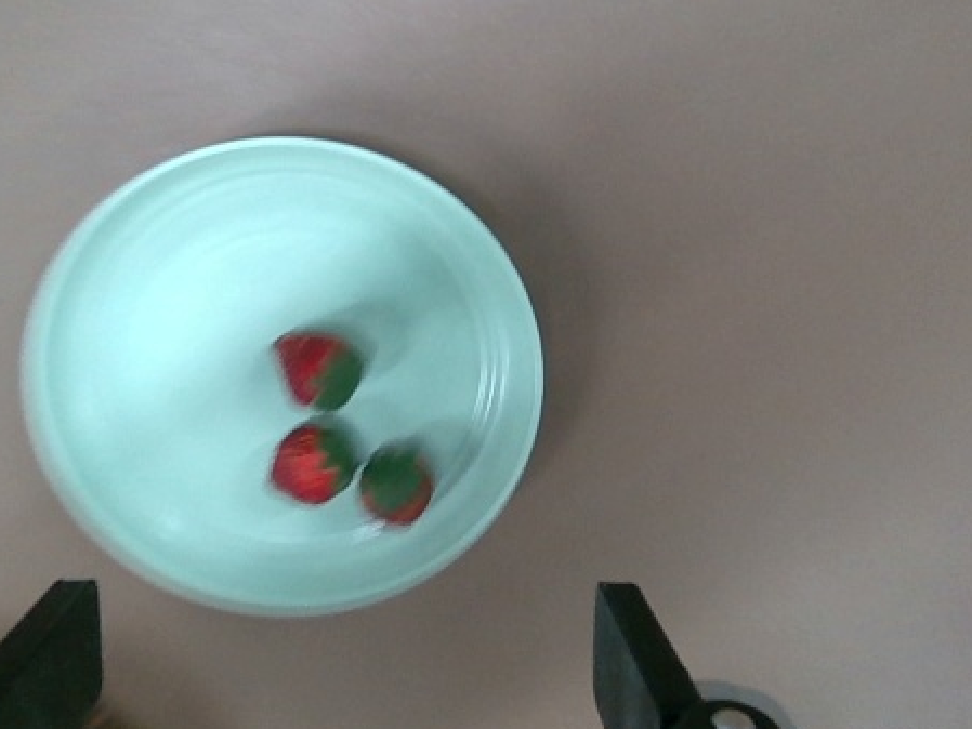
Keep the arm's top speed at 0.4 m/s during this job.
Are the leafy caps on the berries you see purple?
No, the caps are green.

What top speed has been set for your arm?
My arm's top speed is set to 0.4 m/s.

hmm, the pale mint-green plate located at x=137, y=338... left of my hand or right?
For alignment with the pale mint-green plate located at x=137, y=338, the direction of travel is left.

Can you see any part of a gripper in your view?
Yes, at the bottom edge.

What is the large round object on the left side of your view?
A plate.

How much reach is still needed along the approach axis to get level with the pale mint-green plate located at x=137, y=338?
The gripper's remaining advance to be level with the pale mint-green plate located at x=137, y=338 is 174 millimeters.

